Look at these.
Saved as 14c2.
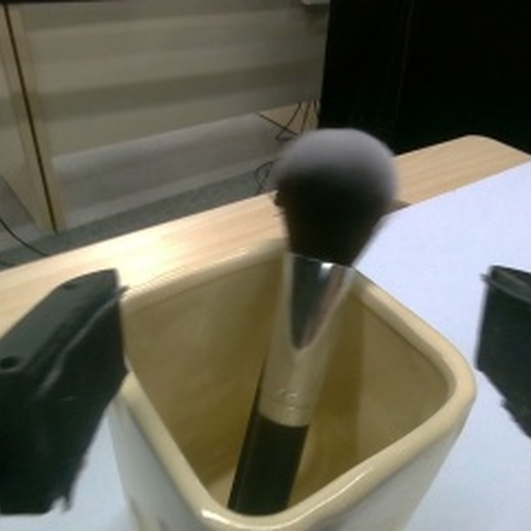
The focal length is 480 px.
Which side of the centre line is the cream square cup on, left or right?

Right

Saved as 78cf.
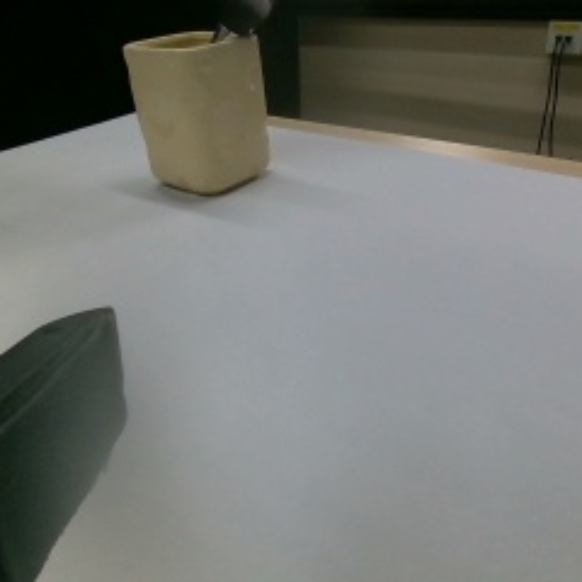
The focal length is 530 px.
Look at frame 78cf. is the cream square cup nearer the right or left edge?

Left

